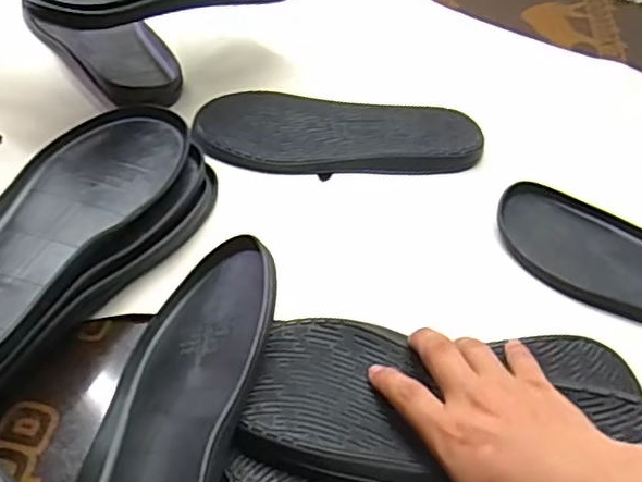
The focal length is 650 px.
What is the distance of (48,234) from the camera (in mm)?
489

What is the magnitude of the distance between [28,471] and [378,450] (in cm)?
21.5

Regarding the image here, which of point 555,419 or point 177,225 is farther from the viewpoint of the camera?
point 177,225

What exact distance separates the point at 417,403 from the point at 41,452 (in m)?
0.239

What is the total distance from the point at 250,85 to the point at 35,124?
22.2 centimetres

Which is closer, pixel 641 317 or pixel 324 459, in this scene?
pixel 324 459

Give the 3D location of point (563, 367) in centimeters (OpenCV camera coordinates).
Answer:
(17.2, 8.9, 46.8)

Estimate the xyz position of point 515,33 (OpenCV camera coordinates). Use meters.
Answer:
(0.258, -0.276, 0.842)

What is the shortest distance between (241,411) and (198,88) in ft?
1.293

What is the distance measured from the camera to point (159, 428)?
41.3cm

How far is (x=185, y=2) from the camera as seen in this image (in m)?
0.568

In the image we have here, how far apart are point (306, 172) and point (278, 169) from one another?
0.028m

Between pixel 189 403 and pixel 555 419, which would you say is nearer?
pixel 555 419

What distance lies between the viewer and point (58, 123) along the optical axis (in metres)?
0.660

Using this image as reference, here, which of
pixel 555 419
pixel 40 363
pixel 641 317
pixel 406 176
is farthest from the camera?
pixel 406 176

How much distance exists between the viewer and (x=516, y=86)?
0.754 meters

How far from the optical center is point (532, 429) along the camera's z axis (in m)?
0.359

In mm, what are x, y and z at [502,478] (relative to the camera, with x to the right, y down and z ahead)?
(94, 123, 348)

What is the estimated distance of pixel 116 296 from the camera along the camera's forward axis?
50.3 cm

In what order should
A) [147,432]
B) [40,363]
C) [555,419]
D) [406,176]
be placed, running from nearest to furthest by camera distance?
1. [555,419]
2. [147,432]
3. [40,363]
4. [406,176]

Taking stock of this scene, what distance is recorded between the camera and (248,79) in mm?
693

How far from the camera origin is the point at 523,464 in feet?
1.136

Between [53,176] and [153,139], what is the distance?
8.7 cm
